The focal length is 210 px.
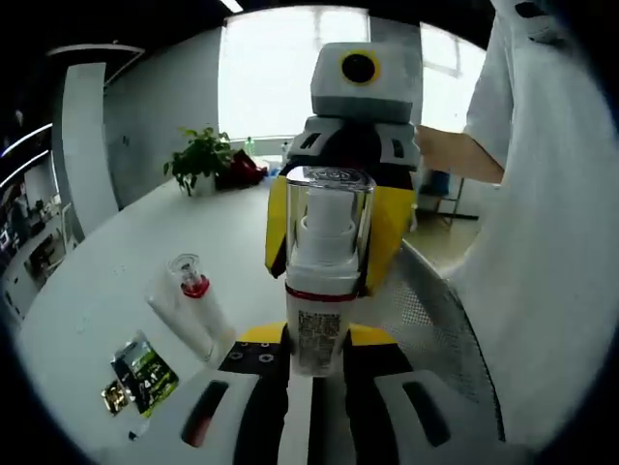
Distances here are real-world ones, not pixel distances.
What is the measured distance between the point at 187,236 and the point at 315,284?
26.43 inches

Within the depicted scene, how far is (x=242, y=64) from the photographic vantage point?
1.706m

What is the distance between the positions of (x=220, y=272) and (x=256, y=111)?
7.355 ft

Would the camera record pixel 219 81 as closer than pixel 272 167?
No

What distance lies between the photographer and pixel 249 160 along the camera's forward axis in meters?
1.027

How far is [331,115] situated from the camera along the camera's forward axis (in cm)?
14.8

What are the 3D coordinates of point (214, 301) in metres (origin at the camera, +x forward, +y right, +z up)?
(0.270, -0.150, -0.104)

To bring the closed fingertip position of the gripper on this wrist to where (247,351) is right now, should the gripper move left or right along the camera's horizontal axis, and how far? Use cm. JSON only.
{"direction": "left", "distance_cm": 2.8}

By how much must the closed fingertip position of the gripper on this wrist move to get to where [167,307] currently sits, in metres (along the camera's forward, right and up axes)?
(0.052, -0.162, -0.034)

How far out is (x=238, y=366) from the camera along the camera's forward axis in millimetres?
66

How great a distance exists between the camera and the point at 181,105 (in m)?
1.843

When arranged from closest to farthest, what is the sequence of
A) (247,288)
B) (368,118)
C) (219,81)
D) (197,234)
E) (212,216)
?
1. (368,118)
2. (247,288)
3. (197,234)
4. (212,216)
5. (219,81)

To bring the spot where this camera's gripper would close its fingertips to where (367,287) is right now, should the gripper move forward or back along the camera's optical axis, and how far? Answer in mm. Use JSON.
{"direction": "back", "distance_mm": 48}

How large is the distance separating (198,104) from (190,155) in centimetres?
186.9

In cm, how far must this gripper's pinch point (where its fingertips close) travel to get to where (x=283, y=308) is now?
27.4

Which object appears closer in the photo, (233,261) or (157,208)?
(233,261)

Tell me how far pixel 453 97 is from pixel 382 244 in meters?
2.972

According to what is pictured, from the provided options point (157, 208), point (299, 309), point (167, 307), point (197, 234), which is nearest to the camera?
point (299, 309)

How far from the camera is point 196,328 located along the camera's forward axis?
0.742 feet

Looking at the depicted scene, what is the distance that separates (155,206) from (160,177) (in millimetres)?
2137

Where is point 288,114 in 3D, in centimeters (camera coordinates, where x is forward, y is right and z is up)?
(207.3, -29.0, 135.4)

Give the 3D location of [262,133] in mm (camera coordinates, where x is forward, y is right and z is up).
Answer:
(2189, -611, 1183)

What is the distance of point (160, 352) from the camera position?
0.249 m

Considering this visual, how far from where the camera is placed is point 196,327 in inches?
8.97

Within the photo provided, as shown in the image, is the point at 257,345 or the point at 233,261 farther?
the point at 233,261

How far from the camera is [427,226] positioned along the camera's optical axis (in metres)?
2.252
